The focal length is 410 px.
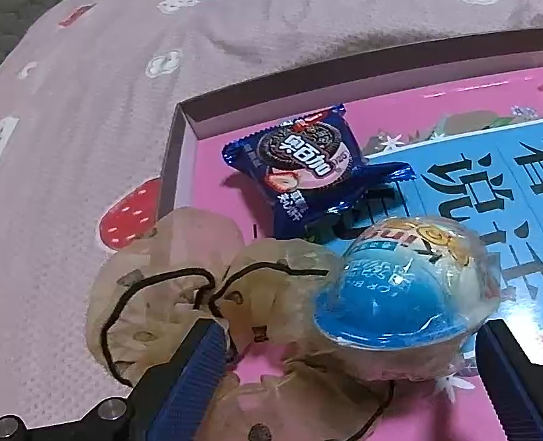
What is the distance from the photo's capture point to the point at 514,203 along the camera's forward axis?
169mm

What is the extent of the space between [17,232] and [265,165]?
0.654 feet

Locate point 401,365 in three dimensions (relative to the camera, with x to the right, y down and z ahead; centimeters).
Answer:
(3.6, 4.1, 10.7)

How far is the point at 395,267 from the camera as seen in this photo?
106 millimetres

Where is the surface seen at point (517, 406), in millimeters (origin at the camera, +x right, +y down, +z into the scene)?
(54, 44, 74)

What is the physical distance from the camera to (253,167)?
0.643ft

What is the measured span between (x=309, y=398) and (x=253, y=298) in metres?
0.039

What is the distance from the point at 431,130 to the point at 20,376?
0.270 m

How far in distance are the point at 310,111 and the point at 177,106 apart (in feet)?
0.266

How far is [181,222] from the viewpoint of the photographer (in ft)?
0.449

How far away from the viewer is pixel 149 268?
0.124 m

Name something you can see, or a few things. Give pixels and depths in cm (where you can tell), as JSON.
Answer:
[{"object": "shallow box", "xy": [494, 46], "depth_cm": 21.1}, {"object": "beige scrunchie", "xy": [202, 313]}, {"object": "egg-shaped toy capsule", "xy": [406, 290], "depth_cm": 10.3}, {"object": "blue cookie packet", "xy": [305, 167], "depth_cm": 18.5}]

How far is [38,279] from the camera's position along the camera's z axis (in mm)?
225

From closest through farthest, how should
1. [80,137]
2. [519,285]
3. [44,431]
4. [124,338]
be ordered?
[44,431]
[124,338]
[519,285]
[80,137]

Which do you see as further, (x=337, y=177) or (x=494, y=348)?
(x=337, y=177)

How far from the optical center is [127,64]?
346 mm

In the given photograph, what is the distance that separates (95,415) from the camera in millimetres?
76

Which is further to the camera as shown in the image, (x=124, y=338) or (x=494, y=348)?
(x=124, y=338)
